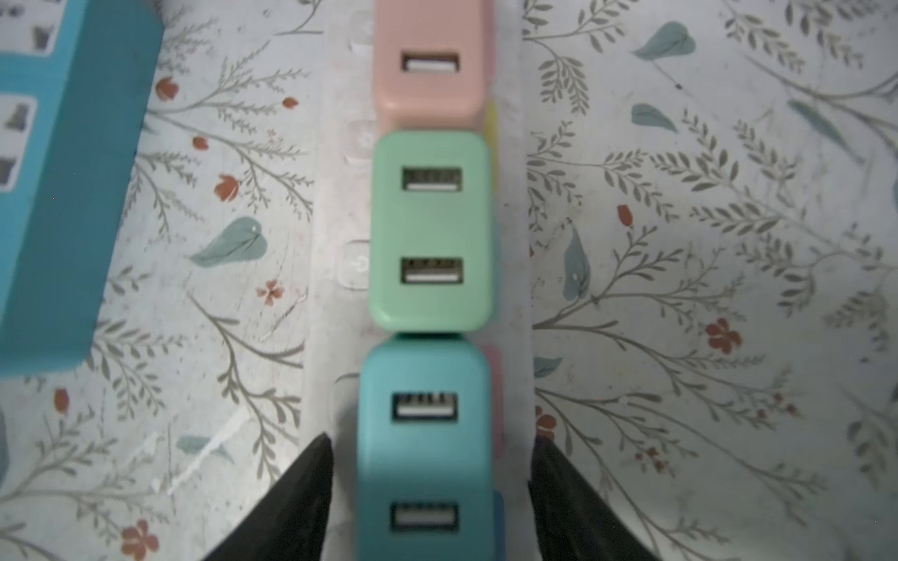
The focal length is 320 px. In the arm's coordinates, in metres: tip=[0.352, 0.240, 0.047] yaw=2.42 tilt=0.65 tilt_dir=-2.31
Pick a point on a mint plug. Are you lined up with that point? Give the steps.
Mint plug: at (430, 223)
Going straight down, the gripper lands at: (429, 452)
Gap right in the picture ≈ 0.000 m
Gap up in the picture ≈ 0.053 m
Picture right, in the arm's axes = (cos(yaw), sin(yaw)) = (cos(2.42), sin(2.42)) = (-0.751, 0.661)
Picture up, in the arm's axes = (-sin(yaw), cos(yaw)) = (-0.661, -0.751)
Move = gap right × picture right + gap up × picture up = 0.000 × (-0.751, 0.661) + 0.053 × (-0.661, -0.751) = (-0.035, -0.040) m
Target = tip + move = (0.352, 0.240) + (-0.035, -0.040) = (0.317, 0.200) m
Length of the move = √((-0.035)² + (-0.040)²) = 0.053 m
Lined up (within 0.02 m)? 0.053 ≥ 0.02, so no
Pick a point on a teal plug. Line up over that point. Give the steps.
Teal plug: at (422, 370)
Going straight down, the gripper lands at: (429, 452)
Gap right in the picture ≈ -0.002 m
Gap up in the picture ≈ 0.026 m
Picture right, in the arm's axes = (cos(yaw), sin(yaw)) = (cos(2.42), sin(2.42)) = (-0.751, 0.661)
Picture up, in the arm's axes = (-sin(yaw), cos(yaw)) = (-0.661, -0.751)
Move = gap right × picture right + gap up × picture up = -0.002 × (-0.751, 0.661) + 0.026 × (-0.661, -0.751) = (-0.016, -0.021) m
Target = tip + move = (0.352, 0.240) + (-0.016, -0.021) = (0.336, 0.219) m
Length of the move = √((-0.016)² + (-0.021)²) = 0.026 m
Already lined up (within 0.02 m)? 0.026 ≥ 0.02, so no
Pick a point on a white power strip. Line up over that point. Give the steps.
White power strip: at (340, 194)
Going straight down, the gripper lands at: (429, 452)
Gap right in the picture ≈ -0.032 m
Gap up in the picture ≈ 0.079 m
Picture right, in the arm's axes = (cos(yaw), sin(yaw)) = (cos(2.42), sin(2.42)) = (-0.751, 0.661)
Picture up, in the arm's axes = (-sin(yaw), cos(yaw)) = (-0.661, -0.751)
Move = gap right × picture right + gap up × picture up = -0.032 × (-0.751, 0.661) + 0.079 × (-0.661, -0.751) = (-0.028, -0.080) m
Target = tip + move = (0.352, 0.240) + (-0.028, -0.080) = (0.324, 0.160) m
Length of the move = √((-0.028)² + (-0.080)²) = 0.085 m
Already lined up (within 0.02 m)? 0.085 ≥ 0.02, so no
